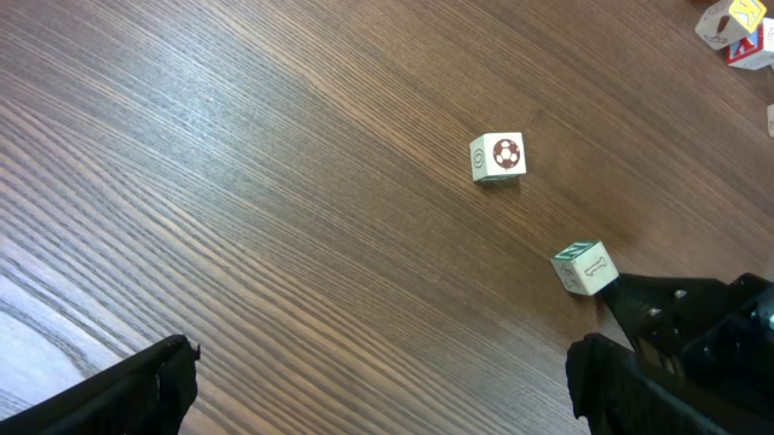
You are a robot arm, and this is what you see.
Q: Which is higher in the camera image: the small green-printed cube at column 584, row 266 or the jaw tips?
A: the small green-printed cube at column 584, row 266
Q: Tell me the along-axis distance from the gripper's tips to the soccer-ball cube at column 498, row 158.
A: ~19.7 cm
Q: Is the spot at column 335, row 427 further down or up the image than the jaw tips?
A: down
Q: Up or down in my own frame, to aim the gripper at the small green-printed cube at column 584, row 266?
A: down
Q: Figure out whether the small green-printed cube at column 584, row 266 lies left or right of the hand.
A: right
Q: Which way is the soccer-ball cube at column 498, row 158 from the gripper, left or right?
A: right
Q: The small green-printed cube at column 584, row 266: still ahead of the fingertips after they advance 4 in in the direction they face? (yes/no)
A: yes
